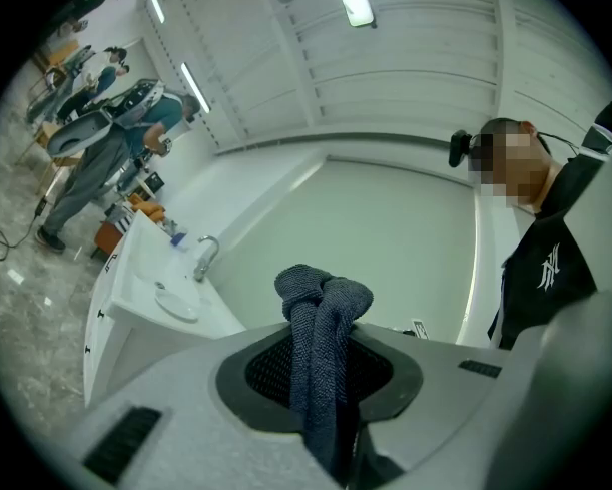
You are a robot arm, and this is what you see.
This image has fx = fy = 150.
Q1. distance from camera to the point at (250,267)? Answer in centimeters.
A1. 105.6 centimeters

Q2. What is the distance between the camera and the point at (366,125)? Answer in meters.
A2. 1.323 meters

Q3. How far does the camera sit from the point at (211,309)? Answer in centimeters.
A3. 66.9 centimeters

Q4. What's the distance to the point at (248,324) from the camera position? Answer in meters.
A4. 0.793 meters

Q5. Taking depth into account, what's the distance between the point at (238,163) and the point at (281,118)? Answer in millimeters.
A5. 1064 millimeters

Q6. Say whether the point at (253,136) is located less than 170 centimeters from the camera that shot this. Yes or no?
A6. no

